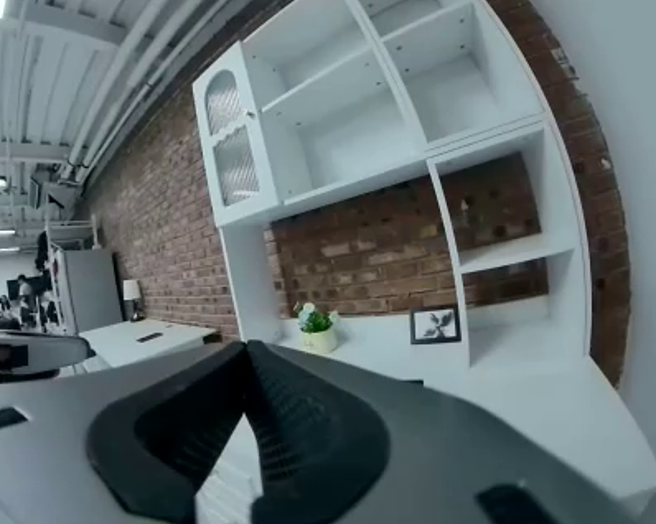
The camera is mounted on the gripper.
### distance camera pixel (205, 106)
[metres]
0.746 metres

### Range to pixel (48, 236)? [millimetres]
1576 millimetres

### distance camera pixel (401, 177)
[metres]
0.695 metres

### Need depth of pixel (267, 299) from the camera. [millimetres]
1002 millimetres

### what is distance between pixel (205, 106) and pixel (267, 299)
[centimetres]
81.2 centimetres

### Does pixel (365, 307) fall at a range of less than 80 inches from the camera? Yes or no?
yes

